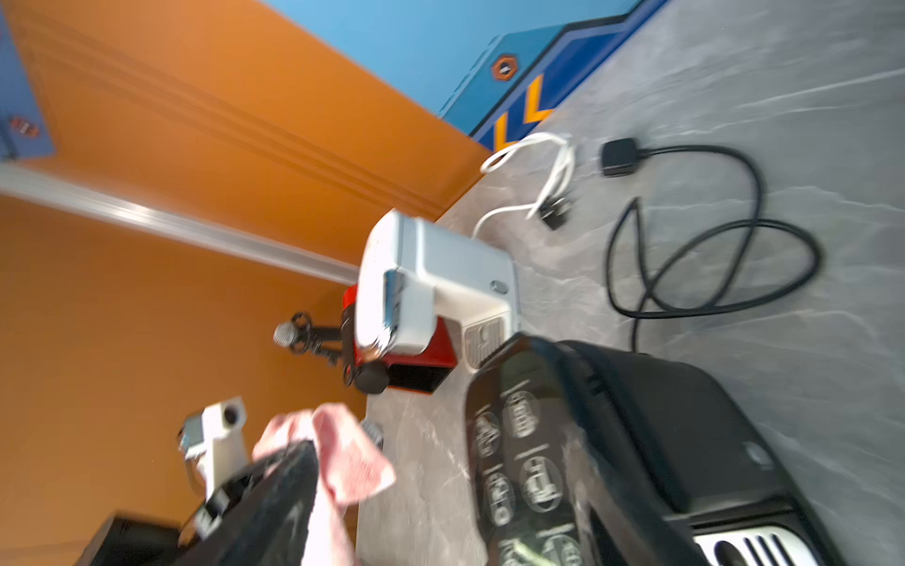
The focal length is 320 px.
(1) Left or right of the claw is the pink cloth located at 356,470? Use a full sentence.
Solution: In the photo, the pink cloth located at 356,470 is found to the left of the gripper.
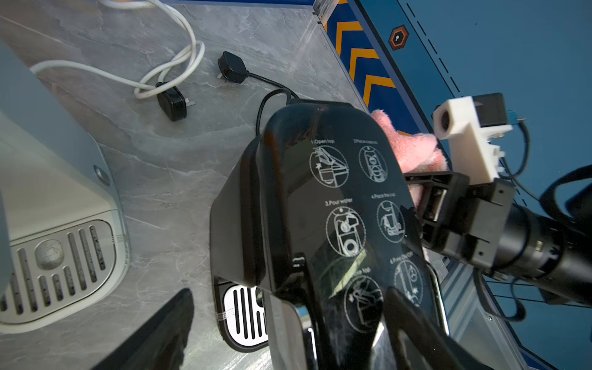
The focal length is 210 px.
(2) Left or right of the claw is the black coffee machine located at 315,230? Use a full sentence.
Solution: In the photo, the black coffee machine located at 315,230 is found to the right of the gripper.
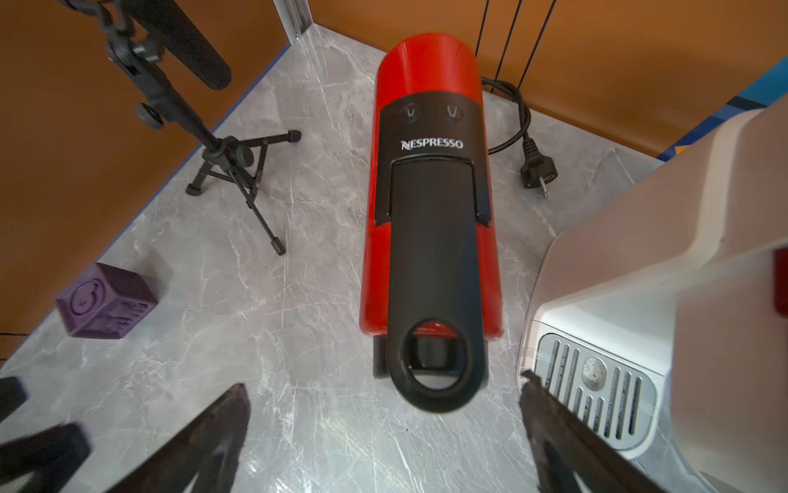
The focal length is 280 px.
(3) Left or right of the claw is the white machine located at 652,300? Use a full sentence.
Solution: In the photo, the white machine located at 652,300 is found to the right of the gripper.
